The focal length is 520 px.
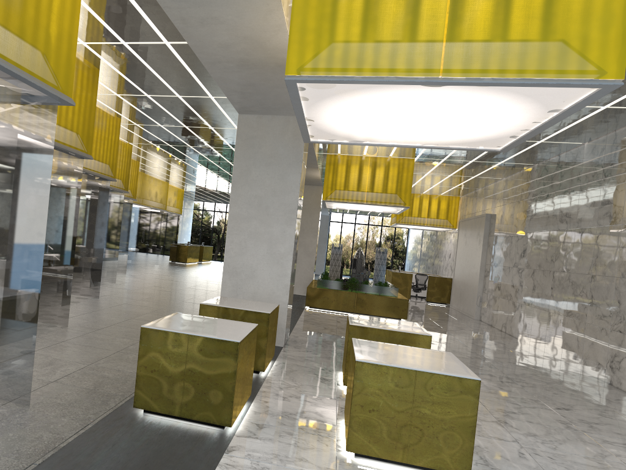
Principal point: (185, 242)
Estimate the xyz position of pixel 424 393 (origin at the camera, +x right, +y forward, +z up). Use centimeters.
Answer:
(261, 572, -165)

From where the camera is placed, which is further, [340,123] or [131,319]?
[131,319]

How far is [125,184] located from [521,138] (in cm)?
1634

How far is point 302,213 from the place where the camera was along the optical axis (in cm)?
2552

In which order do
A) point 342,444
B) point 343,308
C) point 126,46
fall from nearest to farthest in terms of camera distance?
point 342,444
point 126,46
point 343,308

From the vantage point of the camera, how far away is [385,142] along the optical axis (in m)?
8.29

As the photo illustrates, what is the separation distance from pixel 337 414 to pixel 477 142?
176 inches

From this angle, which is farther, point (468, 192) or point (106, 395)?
point (468, 192)

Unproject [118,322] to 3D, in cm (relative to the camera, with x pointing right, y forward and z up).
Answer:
(-172, 1313, -199)

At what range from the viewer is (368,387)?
5.88m

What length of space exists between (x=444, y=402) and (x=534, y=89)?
335cm

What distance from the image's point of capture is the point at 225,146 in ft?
66.0

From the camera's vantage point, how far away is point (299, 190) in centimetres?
1212

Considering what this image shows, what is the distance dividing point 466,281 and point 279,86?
62.1 feet

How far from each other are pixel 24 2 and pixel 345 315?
1650cm

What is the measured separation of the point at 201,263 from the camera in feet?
149

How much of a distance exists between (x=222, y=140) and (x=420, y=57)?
13.9 metres

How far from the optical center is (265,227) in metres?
12.3

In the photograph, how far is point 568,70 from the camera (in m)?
4.86

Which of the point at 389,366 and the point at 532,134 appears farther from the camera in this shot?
the point at 532,134

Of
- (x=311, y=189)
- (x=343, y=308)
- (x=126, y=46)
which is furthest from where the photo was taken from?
(x=311, y=189)

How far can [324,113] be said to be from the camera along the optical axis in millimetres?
6913

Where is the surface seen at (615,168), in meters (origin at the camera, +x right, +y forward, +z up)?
(10.18, 12.38, 1.76)
